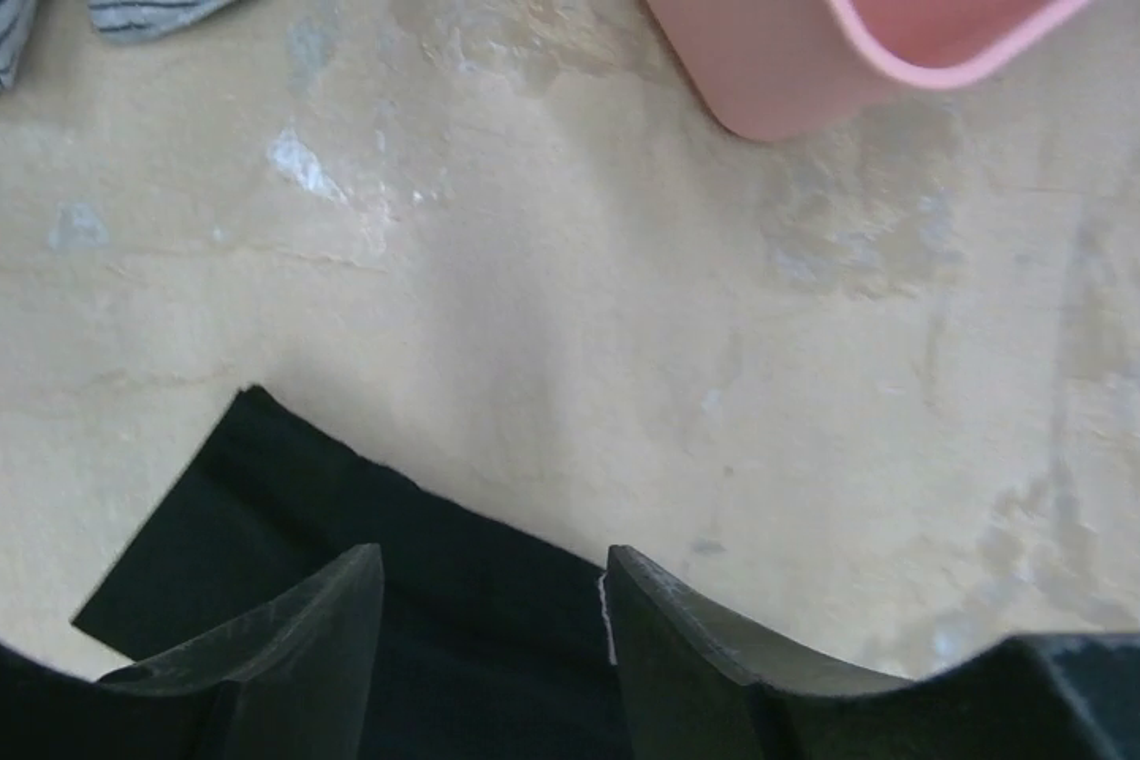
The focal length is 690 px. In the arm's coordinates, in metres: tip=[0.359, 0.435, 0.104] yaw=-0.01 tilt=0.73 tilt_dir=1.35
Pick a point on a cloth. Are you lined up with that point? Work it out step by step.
Cloth: pixel (494, 680)
Going straight down, the gripper lands at: (452, 499)
Offset right in the image ≈ 0.014 m
Offset up in the image ≈ -0.059 m
Image right, in the arm's axes = (cos(yaw), sin(yaw)) = (cos(-0.01), sin(-0.01)) = (1.000, -0.010)
Image up, in the arm's axes = (-sin(yaw), cos(yaw)) = (0.010, 1.000)
Move = offset right · image right + offset up · image up = 0.014 · (1.000, -0.010) + (-0.059) · (0.010, 1.000) = (0.013, -0.059) m
Goal = tip + move = (0.359, 0.435) + (0.013, -0.059) = (0.372, 0.376) m
Length of the move = √(0.013² + (-0.059)²) = 0.060 m
Lined up (within 0.02 m)? 0.060 ≥ 0.02, so no
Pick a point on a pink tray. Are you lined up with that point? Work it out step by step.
Pink tray: pixel (792, 62)
Going straight down, the gripper lands at: (452, 499)
Offset right in the image ≈ 0.087 m
Offset up in the image ≈ 0.123 m
Image right, in the arm's axes = (cos(yaw), sin(yaw)) = (cos(-0.01), sin(-0.01)) = (1.000, -0.010)
Image up, in the arm's axes = (-sin(yaw), cos(yaw)) = (0.010, 1.000)
Move = offset right · image right + offset up · image up = 0.087 · (1.000, -0.010) + 0.123 · (0.010, 1.000) = (0.088, 0.122) m
Goal = tip + move = (0.359, 0.435) + (0.088, 0.122) = (0.447, 0.557) m
Length of the move = √(0.088² + 0.122²) = 0.150 m
Lined up (within 0.02 m)? 0.150 ≥ 0.02, so no
